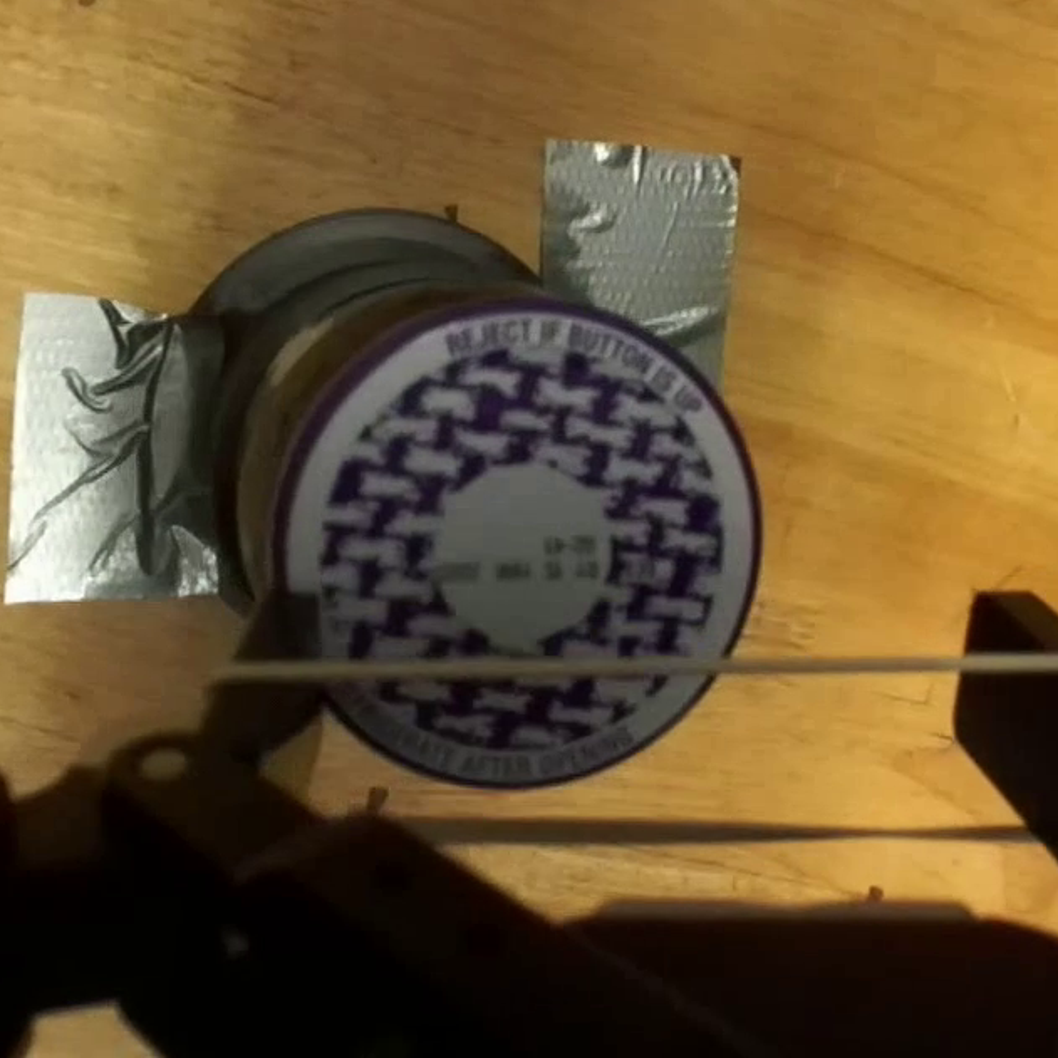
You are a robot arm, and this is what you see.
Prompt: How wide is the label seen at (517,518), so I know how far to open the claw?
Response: 5.9 cm.

